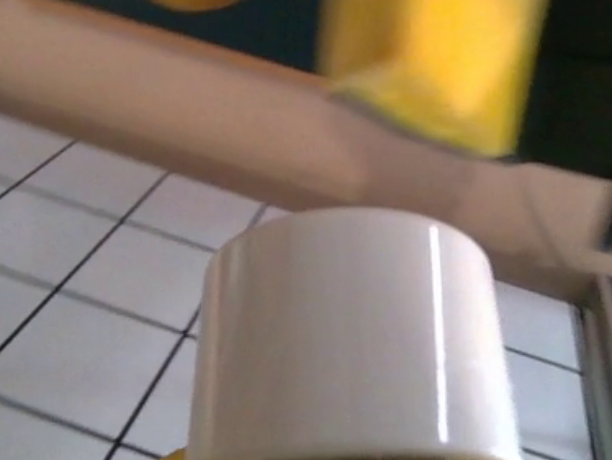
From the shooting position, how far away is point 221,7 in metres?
0.608

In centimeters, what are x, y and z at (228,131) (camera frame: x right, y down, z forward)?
(-7.9, -10.0, 66.6)

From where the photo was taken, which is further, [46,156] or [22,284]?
[46,156]

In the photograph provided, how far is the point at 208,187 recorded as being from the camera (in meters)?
0.624

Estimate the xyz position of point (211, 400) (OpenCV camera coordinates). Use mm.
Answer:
(-9, 17, 64)

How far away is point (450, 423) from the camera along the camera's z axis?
60mm

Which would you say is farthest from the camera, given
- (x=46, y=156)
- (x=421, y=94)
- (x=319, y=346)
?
(x=46, y=156)

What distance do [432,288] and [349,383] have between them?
0.047 feet

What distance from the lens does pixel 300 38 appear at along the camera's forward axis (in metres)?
0.605

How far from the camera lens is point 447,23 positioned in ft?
0.277

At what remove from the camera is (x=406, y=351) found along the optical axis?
0.063 m

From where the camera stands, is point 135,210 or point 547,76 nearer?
point 547,76

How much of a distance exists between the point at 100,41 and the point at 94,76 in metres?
0.038

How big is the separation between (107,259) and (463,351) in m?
0.475

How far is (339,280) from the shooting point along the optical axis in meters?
0.066

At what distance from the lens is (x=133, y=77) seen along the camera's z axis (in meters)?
0.663

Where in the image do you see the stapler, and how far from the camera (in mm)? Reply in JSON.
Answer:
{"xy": [352, 338], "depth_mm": 63}

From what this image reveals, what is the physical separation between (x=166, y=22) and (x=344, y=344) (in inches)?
24.38
